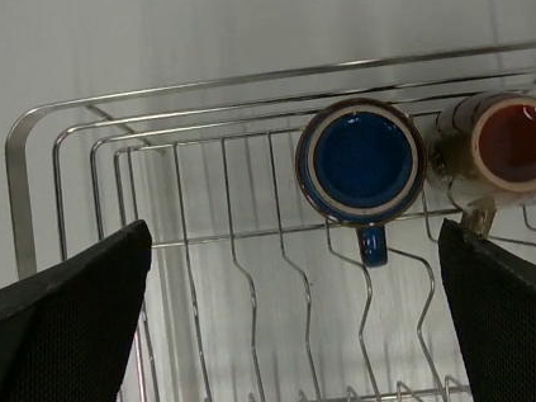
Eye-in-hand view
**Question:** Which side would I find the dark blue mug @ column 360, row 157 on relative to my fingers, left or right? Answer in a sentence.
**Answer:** In this image, the dark blue mug @ column 360, row 157 sits on the gripper's right.

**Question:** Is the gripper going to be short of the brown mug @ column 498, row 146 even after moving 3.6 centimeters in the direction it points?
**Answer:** Yes

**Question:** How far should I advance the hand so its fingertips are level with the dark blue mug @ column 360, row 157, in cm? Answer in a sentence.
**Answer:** The along-axis distance from the fingertips to the dark blue mug @ column 360, row 157 works out to 6.7 centimeters.

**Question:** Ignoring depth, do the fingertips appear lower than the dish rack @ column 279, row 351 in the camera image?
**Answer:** No.

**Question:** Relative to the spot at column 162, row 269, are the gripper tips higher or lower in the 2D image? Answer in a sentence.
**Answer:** In the 2D image, the gripper tips appear higher than the spot at column 162, row 269.

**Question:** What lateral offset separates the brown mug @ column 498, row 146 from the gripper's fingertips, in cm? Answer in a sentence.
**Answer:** With respect to the gripper tips, the lateral displacement of the brown mug @ column 498, row 146 is 9.0 centimeters to the right.

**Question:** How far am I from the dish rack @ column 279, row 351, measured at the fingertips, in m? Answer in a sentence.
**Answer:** The straight-line distance between the gripper tips and the dish rack @ column 279, row 351 is 0.212 meters.

